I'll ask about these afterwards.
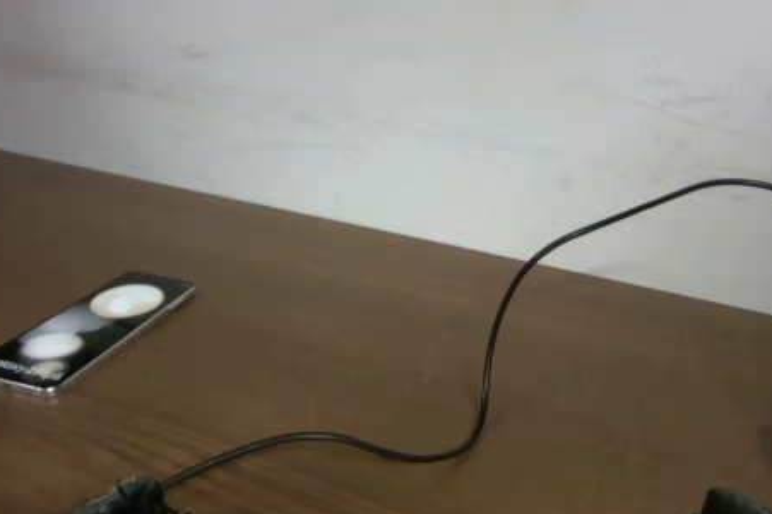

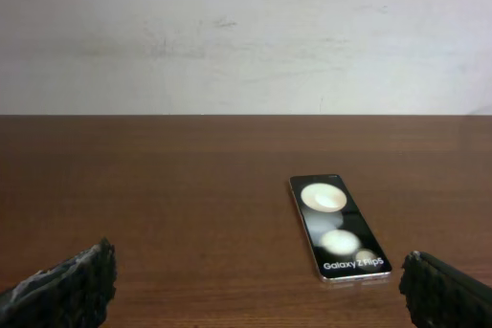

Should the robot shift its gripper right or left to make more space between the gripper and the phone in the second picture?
left
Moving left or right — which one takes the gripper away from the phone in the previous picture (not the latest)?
right
